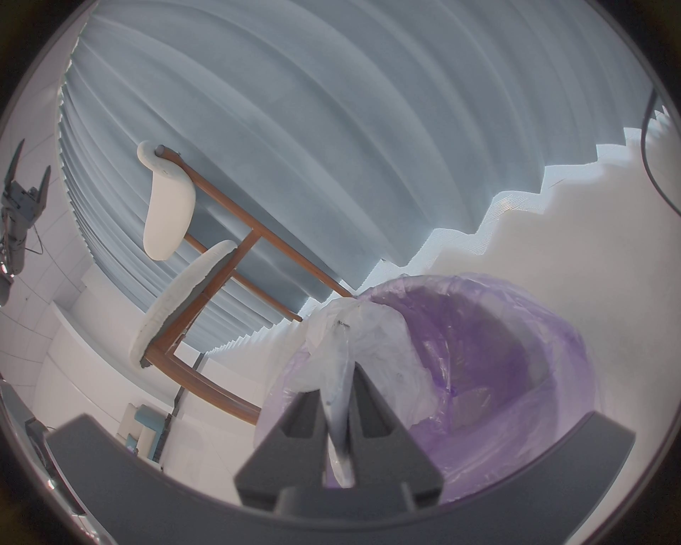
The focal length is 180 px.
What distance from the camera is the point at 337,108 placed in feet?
1.072

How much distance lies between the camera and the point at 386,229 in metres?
0.448

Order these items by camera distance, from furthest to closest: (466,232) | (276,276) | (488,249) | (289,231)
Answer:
(276,276)
(289,231)
(466,232)
(488,249)

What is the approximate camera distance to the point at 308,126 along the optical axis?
0.327 metres

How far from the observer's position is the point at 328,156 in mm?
362

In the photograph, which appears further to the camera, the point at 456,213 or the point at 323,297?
the point at 323,297

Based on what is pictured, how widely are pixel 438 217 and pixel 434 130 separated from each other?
22.6 centimetres

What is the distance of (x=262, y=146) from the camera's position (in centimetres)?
40.8

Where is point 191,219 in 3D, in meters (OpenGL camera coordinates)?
(-0.502, 0.181, -0.504)

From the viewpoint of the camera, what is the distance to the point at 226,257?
382mm

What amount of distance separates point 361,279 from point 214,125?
63.5 centimetres

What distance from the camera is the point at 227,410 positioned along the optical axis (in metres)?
0.249

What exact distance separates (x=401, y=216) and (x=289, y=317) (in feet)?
2.043

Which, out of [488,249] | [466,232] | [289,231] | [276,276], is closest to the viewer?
[488,249]

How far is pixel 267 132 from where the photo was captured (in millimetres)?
332

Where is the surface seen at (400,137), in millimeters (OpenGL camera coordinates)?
(128, 281, -318)

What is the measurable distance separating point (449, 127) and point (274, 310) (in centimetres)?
91.7

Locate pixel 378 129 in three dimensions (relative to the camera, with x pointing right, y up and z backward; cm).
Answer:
(8.6, 31.4, -33.4)

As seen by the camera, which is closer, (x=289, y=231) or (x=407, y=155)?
(x=407, y=155)

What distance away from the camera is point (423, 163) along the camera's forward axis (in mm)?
338

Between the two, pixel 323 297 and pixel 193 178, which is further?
pixel 323 297

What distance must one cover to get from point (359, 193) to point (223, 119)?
0.426m

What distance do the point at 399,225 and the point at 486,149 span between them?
0.969 ft
